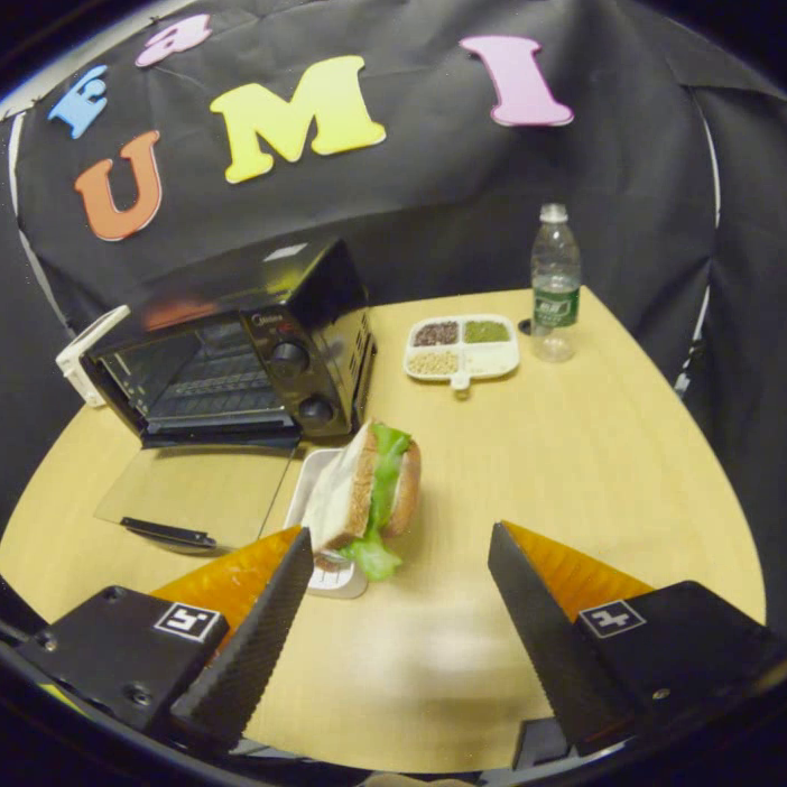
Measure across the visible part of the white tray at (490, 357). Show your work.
Real span: about 16.1 cm
Edges: (404, 353), (518, 353)
Apparent span = 518 - 404 = 114 px
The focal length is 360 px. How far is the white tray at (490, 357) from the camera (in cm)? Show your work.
Depth = focal length * real span / apparent span = 360 * 16.1 / 114 = 50.8 cm
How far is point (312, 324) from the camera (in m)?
0.327
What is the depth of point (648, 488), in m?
0.262
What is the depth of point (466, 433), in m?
0.382
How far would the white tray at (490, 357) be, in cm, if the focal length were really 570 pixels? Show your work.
Depth = focal length * real span / apparent span = 570 * 16.1 / 114 = 80.5 cm
